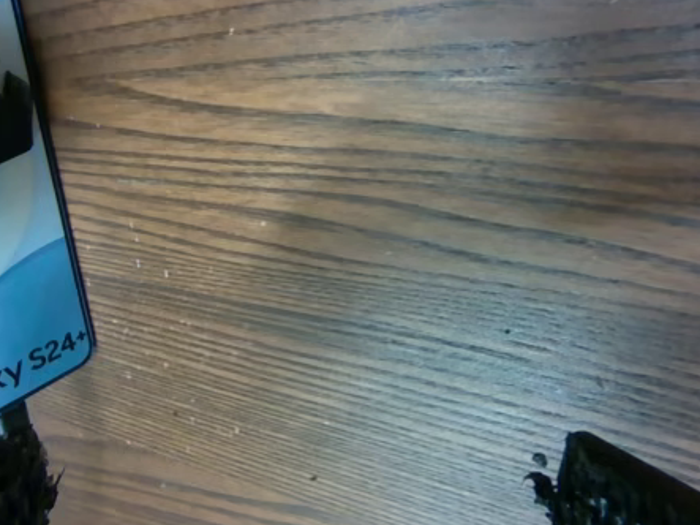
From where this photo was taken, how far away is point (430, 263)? Around 14.8 cm
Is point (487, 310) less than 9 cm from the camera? No
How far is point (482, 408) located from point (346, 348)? Around 4.6 cm
